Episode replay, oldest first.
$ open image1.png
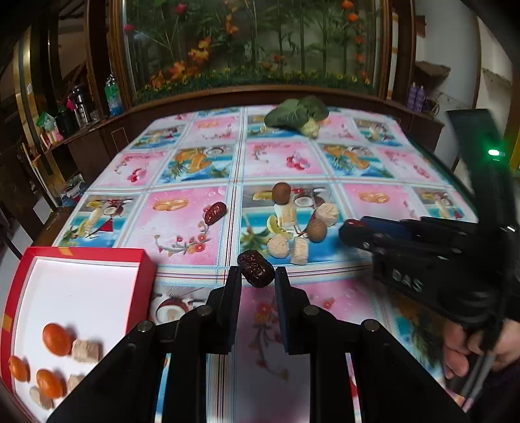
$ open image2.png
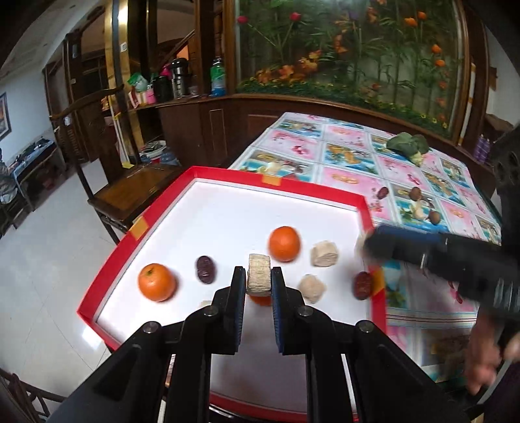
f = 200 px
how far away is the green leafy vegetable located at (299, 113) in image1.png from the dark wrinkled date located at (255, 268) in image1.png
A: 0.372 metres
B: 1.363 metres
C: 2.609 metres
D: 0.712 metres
A
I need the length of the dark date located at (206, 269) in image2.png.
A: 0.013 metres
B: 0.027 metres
B
